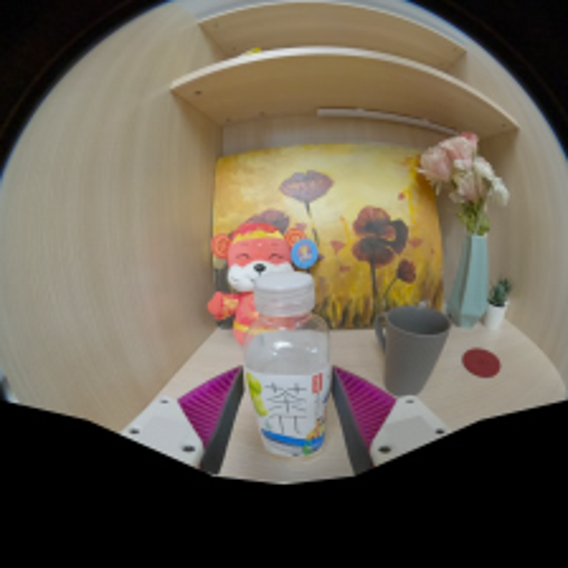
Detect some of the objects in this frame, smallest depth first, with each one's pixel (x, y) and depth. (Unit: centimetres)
gray mug: [412, 341]; 20.2 cm
red plush tiger toy: [252, 252]; 35.0 cm
yellow flower painting: [371, 219]; 40.8 cm

